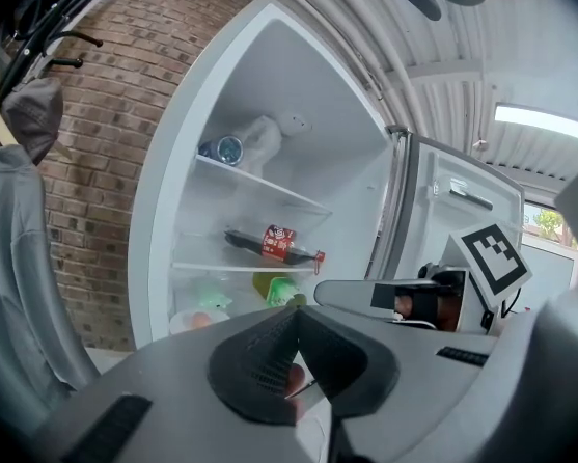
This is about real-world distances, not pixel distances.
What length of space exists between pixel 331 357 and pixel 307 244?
485 millimetres

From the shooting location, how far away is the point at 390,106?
1.105 m

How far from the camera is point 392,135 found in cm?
36.5

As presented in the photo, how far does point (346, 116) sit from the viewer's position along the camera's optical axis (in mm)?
316

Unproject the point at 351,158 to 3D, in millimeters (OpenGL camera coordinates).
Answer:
(201, 240, -458)

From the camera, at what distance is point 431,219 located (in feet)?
0.961

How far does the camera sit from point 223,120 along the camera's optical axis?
40.6cm

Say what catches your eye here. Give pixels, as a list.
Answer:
- ceiling lamp (547, 121)

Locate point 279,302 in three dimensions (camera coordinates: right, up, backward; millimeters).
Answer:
(-31, -222, -465)

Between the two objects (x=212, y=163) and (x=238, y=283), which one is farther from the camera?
(x=238, y=283)

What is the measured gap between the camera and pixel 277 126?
0.392 metres

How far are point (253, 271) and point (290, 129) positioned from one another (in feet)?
1.330

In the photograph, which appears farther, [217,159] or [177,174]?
[217,159]

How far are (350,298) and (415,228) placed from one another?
0.327 meters

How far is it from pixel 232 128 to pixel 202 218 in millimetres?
317

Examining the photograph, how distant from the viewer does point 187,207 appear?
48.0cm

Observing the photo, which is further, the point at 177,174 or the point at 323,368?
the point at 177,174

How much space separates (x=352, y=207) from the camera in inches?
17.35
